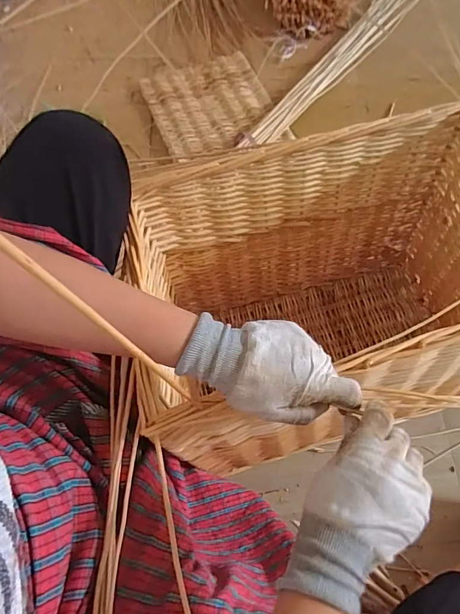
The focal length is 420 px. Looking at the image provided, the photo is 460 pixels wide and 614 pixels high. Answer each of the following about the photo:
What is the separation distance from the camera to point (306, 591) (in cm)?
27.2

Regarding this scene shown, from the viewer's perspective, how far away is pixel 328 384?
1.174ft

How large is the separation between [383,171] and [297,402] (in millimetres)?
464

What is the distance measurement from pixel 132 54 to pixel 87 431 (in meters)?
1.22

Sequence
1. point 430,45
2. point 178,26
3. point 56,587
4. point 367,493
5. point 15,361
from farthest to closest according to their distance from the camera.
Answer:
point 178,26, point 430,45, point 15,361, point 56,587, point 367,493

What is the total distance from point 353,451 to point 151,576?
0.767 feet

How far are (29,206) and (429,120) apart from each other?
536mm

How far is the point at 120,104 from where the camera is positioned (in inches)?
53.43

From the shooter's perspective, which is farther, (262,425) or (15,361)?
(262,425)

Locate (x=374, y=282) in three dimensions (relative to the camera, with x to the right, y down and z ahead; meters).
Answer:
(0.326, -0.042, 0.886)

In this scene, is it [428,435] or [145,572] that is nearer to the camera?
[145,572]

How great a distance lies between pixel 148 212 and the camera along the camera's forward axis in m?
0.65

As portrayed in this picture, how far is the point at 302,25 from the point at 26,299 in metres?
1.34

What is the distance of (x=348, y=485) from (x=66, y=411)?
1.034ft

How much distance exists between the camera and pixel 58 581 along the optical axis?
347 mm

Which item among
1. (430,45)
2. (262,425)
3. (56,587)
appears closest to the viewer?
(56,587)

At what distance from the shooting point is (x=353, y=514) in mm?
289

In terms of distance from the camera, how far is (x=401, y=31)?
1316 mm

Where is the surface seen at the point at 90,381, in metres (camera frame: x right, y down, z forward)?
(-0.145, 0.089, 0.481)

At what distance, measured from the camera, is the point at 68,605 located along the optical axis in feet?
1.16

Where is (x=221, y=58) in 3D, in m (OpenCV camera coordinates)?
(0.001, -0.728, 1.366)

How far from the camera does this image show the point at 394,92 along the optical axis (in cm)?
122.0
